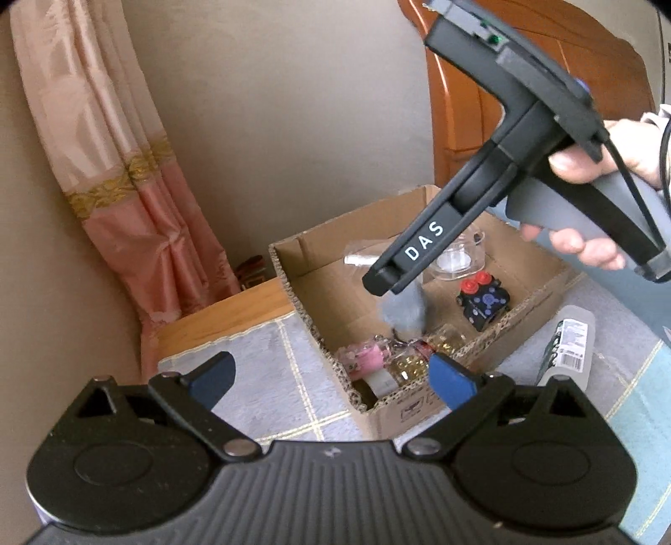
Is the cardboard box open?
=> Yes, it's open.
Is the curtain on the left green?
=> No, the curtain on the left is pink with a gold band.
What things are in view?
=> A cardboard box of small items, a white bottle, a pink curtain, a wooden headboard, a patterned cloth, a hand and black gripper devices.
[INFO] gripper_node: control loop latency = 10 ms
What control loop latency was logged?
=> 10 ms
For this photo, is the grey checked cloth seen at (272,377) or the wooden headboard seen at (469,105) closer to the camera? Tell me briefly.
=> It looks like the grey checked cloth is nearer.
